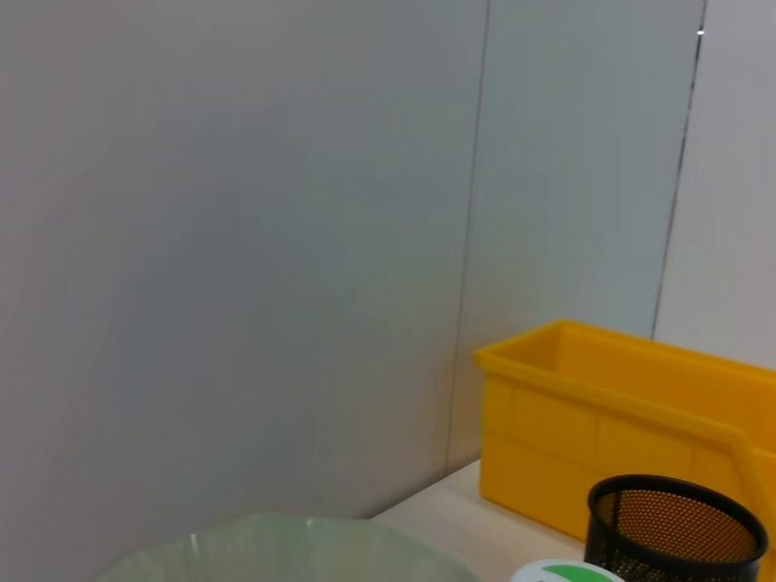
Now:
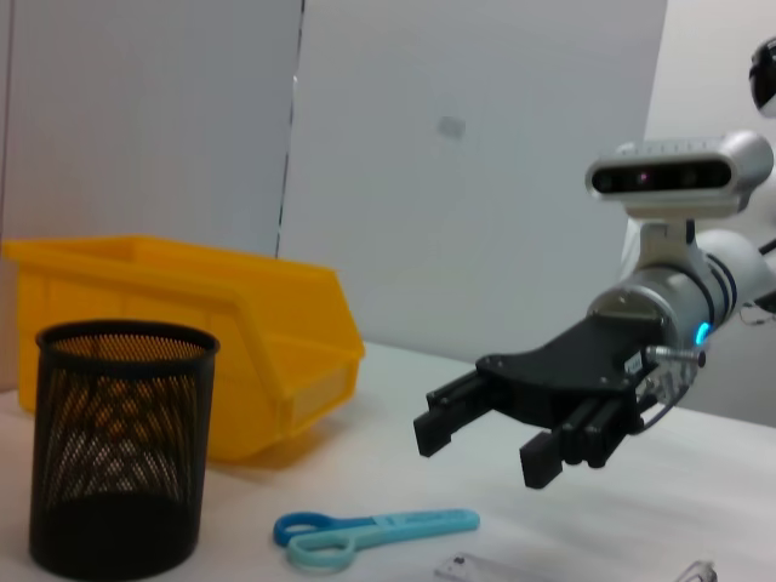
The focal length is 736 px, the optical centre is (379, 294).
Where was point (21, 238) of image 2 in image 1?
[470, 332]
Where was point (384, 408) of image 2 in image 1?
out of view
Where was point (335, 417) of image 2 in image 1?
out of view
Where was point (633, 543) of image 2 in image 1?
out of view
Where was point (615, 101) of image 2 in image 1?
out of view
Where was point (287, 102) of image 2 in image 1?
[678, 143]
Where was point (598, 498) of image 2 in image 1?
out of view
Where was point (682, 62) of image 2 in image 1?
out of view
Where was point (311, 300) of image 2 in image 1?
[767, 405]
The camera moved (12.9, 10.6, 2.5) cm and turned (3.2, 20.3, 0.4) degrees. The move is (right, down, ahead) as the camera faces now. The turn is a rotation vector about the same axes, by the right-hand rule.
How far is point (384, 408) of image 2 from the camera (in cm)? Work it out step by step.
Same point in image 1: out of view, so can't triangulate
Depth by eye: about 64.0 cm
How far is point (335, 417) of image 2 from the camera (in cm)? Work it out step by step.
Same point in image 1: out of view, so can't triangulate
Depth by eye: about 59.8 cm
